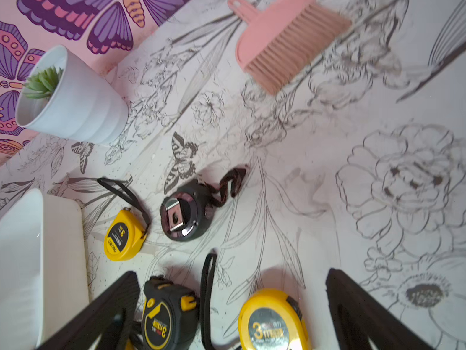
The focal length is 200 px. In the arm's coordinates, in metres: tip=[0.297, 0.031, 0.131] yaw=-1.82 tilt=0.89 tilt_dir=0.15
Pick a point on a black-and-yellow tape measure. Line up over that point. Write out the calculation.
Black-and-yellow tape measure: pixel (168, 317)
Going straight down, the gripper lands at: (286, 262)
Offset right in the picture: about -0.114 m
Offset up in the picture: about -0.050 m
Picture right, in the arm's axes = (cos(yaw), sin(yaw)) = (cos(-1.82), sin(-1.82)) = (-0.247, -0.969)
Picture up, in the arm's axes = (-sin(yaw), cos(yaw)) = (0.969, -0.247)
Move = offset right * picture right + offset up * picture up = -0.114 * (-0.247, -0.969) + (-0.050) * (0.969, -0.247) = (-0.020, 0.123) m
Goal = tip + move = (0.297, 0.031) + (-0.020, 0.123) = (0.277, 0.154) m
Length of the move = sqrt((-0.020)^2 + 0.123^2) = 0.125 m
Lined up to begin with (within 0.02 m)? 0.125 >= 0.02, so no
